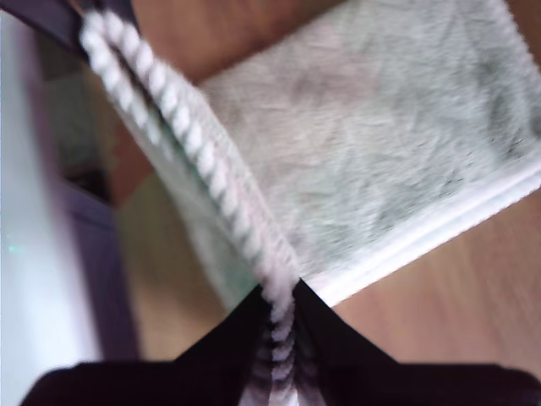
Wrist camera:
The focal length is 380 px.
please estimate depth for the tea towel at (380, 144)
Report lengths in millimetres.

198 millimetres

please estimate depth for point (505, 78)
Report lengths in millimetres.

204 millimetres

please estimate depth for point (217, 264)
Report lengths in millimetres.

198 millimetres

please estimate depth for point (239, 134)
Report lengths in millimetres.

196 millimetres

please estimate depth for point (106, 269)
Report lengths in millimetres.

204 millimetres

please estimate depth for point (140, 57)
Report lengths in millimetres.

104 millimetres

